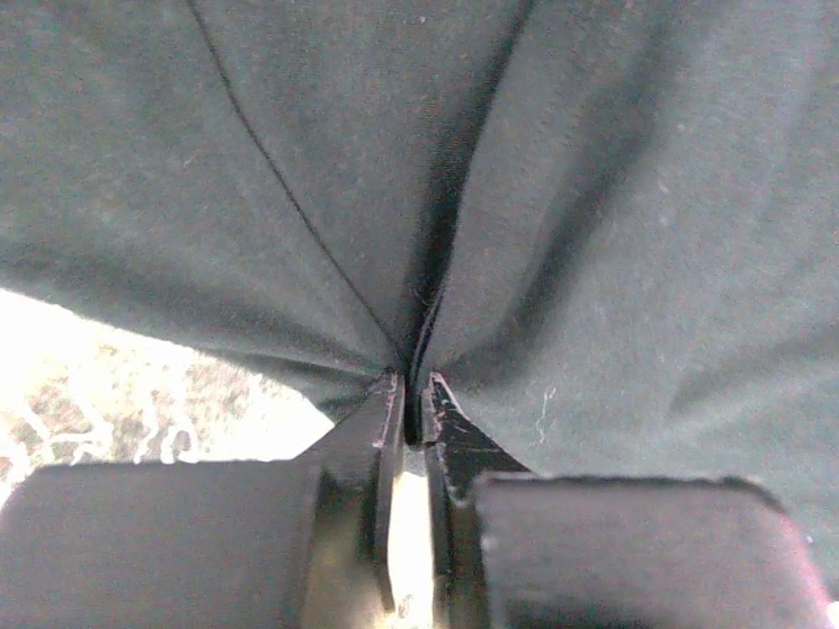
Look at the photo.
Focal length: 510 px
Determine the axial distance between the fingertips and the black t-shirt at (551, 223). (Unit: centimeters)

3.2 cm

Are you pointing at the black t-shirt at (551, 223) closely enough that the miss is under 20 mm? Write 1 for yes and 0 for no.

0

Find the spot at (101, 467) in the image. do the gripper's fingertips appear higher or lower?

higher

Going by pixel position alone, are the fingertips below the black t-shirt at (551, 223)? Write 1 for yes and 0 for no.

1

